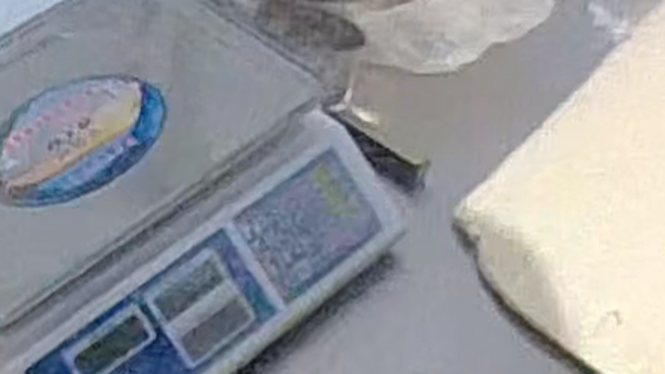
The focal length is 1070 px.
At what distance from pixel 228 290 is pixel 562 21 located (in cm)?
46.1

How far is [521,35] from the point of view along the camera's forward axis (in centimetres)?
100.6

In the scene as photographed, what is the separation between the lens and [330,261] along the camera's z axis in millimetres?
815

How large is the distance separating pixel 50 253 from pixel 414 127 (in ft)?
1.20

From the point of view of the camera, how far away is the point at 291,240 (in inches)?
31.54

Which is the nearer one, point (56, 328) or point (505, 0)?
point (56, 328)

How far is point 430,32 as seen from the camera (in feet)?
3.21

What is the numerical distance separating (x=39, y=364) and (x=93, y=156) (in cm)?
16.6

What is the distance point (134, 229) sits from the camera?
29.45 inches

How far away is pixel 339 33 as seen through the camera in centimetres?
99.1

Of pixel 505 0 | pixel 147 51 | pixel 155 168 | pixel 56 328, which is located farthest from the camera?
pixel 505 0

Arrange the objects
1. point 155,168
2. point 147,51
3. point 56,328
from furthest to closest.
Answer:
point 147,51 > point 155,168 > point 56,328

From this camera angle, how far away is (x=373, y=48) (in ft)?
3.15

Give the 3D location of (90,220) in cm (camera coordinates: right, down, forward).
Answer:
(-17.1, 2.4, 74.1)

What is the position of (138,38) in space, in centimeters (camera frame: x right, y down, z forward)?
(-16.1, -12.4, 87.2)

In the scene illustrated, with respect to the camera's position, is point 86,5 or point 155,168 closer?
point 155,168

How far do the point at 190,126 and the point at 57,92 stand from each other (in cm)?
11.7

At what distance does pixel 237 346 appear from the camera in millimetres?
769

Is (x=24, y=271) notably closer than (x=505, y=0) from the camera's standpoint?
Yes

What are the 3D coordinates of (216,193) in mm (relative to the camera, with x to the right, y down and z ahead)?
(-85, 5, 780)

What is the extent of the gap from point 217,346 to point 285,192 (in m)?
0.13

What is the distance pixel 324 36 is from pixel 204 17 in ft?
0.47

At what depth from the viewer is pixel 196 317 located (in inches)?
29.75
